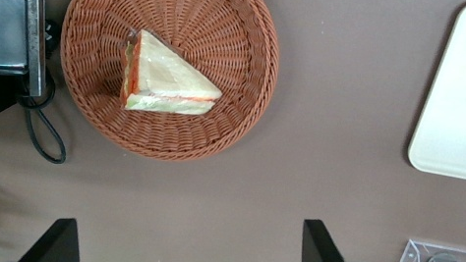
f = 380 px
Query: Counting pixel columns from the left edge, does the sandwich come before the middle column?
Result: Yes
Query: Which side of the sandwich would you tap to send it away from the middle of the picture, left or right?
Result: Right
